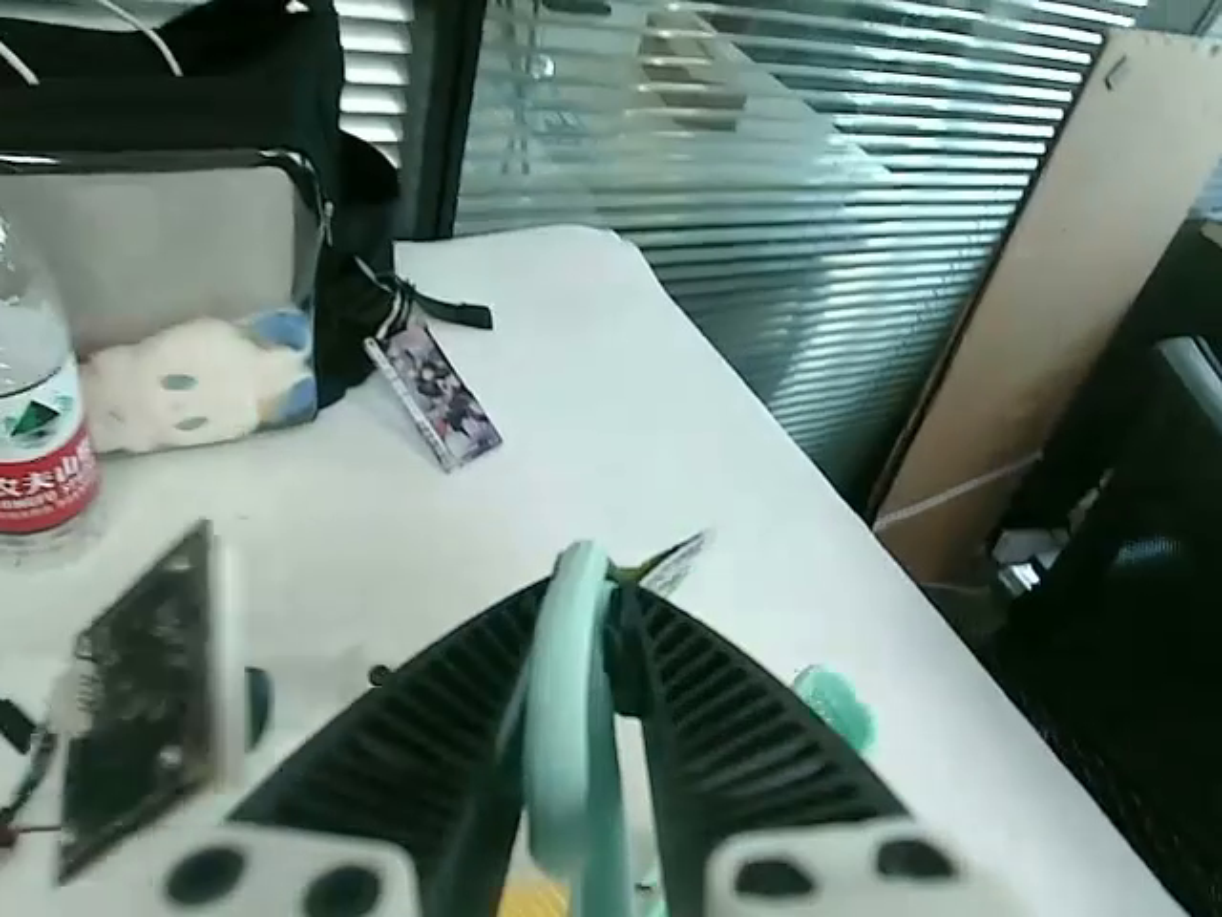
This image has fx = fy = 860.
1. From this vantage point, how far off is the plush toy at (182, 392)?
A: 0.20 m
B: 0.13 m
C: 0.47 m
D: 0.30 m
C: 0.47 m
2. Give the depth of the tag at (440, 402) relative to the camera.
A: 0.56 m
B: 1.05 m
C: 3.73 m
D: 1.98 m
A: 0.56 m
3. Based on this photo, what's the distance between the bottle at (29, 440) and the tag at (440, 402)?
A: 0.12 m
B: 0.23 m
B: 0.23 m
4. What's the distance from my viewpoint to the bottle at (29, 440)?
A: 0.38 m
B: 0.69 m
A: 0.38 m
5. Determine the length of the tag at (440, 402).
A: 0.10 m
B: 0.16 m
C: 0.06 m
A: 0.10 m
